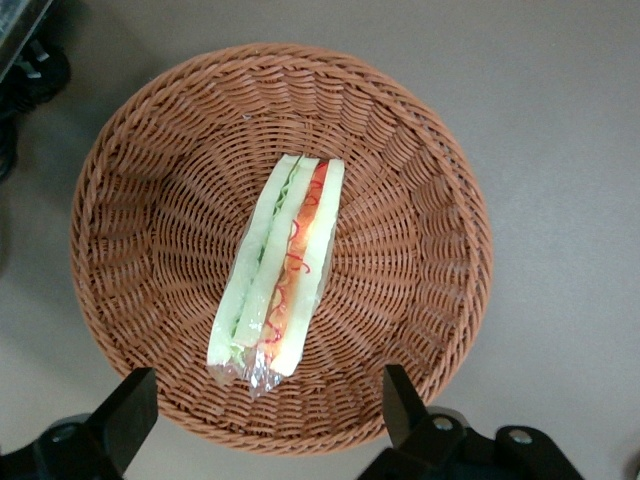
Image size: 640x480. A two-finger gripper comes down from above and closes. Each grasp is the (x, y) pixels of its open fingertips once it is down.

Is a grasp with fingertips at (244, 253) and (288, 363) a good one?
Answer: No

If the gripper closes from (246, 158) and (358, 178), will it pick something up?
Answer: No

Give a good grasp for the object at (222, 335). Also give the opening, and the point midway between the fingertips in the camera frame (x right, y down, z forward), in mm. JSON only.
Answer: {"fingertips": [[207, 300], [328, 320]], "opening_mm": 70, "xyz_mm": [-32, 37, 220]}

